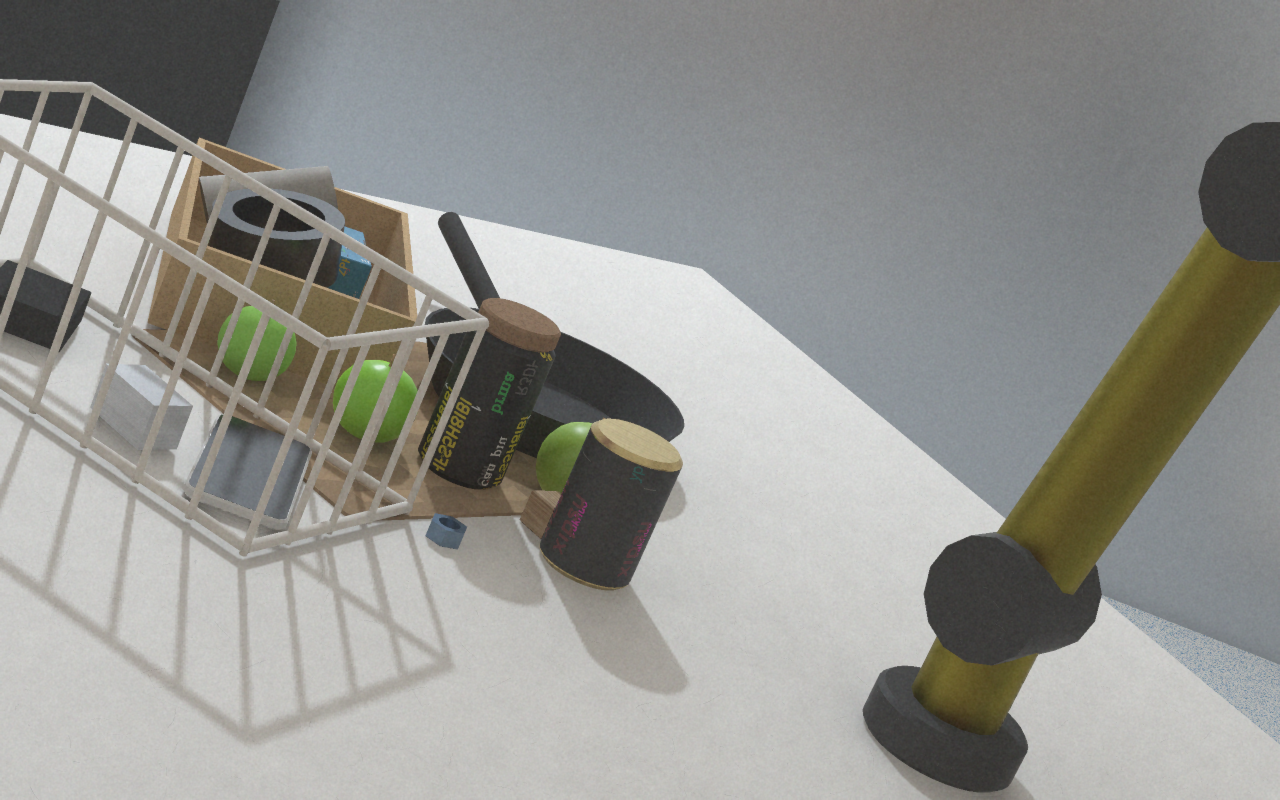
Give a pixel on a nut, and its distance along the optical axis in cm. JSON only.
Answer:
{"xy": [446, 531], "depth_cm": 171.0}

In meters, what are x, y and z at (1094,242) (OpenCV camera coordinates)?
(0.884, -0.306, 4.609)

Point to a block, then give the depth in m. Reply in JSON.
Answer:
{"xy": [141, 407], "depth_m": 1.645}

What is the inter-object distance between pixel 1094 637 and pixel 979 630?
0.49 metres

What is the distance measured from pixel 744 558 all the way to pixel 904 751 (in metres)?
0.30

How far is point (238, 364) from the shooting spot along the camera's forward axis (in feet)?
6.00

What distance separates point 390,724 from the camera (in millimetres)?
1437

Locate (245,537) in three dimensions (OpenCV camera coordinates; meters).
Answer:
(-0.259, 0.090, 1.558)

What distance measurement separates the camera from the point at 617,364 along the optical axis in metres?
2.13

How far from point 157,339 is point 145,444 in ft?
0.83

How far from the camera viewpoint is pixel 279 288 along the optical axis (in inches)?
73.97

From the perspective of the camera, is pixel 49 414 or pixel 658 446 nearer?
pixel 49 414

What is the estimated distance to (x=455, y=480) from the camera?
1.82 metres

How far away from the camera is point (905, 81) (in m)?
4.50

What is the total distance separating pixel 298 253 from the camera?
75.05 inches

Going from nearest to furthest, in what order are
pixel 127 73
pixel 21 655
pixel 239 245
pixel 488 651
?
pixel 21 655 < pixel 488 651 < pixel 239 245 < pixel 127 73

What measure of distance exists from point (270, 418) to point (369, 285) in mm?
136

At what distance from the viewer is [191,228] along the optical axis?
2.12 metres

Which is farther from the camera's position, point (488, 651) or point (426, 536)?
point (426, 536)
